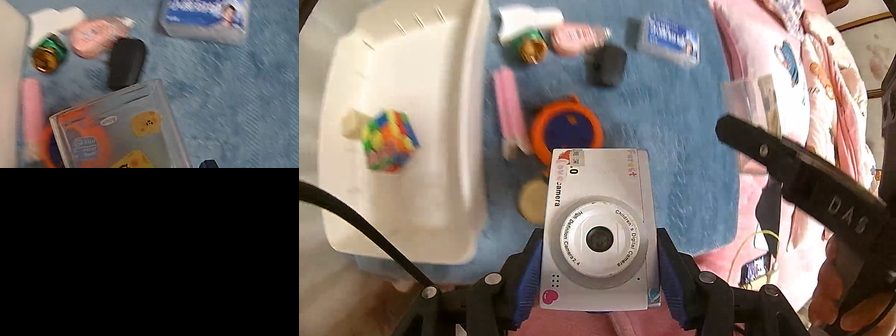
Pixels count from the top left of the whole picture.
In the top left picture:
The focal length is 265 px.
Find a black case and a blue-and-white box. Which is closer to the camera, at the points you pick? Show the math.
Black case: pixel (127, 61), depth ≈ 27.6 cm
Blue-and-white box: pixel (206, 12), depth ≈ 24.9 cm
Compare the depths: 24.9 < 27.6
Closer: blue-and-white box
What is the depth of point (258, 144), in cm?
24.1
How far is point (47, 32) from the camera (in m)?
0.324
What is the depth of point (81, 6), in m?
0.339
